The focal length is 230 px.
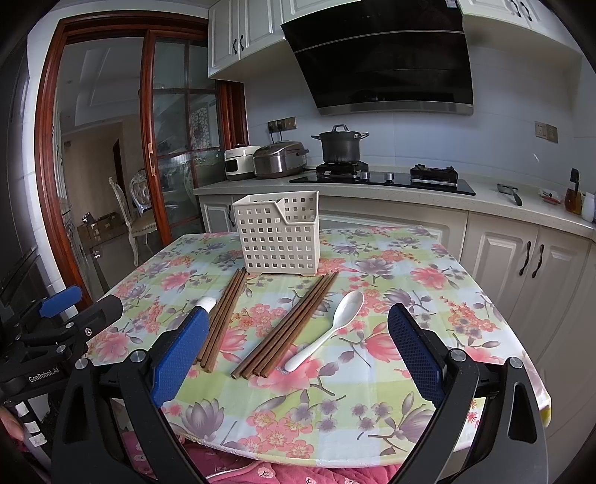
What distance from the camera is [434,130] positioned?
0.981 m

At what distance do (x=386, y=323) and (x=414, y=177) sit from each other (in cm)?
78.1

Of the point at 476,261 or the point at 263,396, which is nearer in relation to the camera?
the point at 263,396

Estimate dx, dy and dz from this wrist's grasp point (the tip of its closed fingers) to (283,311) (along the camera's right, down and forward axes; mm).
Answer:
(-26, 64, 217)

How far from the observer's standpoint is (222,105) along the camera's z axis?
61.06 inches

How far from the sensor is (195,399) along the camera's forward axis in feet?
0.654

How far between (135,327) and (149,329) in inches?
1.43

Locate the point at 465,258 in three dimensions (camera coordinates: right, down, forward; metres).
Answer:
(0.585, 0.045, 0.658)

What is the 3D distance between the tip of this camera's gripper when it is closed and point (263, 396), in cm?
15.5

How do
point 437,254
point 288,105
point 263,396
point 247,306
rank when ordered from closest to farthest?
point 263,396 → point 247,306 → point 437,254 → point 288,105

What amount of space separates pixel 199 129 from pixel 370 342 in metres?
1.822

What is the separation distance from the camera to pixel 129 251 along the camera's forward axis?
2.845 meters

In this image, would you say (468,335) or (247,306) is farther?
(247,306)

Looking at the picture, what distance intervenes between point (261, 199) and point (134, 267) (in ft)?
8.936

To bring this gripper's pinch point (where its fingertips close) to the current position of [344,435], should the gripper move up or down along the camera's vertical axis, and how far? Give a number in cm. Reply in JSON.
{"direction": "down", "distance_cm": 14.1}

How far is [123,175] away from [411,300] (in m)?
5.491

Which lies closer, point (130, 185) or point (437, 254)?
point (437, 254)

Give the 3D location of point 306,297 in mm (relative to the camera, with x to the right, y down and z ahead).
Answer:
(12, 83, 370)

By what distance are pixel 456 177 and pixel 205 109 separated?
176.3 cm

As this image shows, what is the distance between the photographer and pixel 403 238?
0.570m

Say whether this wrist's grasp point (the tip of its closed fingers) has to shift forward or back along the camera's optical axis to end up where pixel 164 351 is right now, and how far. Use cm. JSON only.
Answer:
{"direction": "back", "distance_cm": 5.8}

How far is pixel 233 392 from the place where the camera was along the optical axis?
8.39 inches

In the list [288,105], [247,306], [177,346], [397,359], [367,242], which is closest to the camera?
[177,346]

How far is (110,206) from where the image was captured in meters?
4.231

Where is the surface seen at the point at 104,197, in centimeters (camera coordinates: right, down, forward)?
(-478.3, -118.9, 405.2)

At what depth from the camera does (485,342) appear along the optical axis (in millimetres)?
217

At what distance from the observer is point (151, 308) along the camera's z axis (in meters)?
0.362
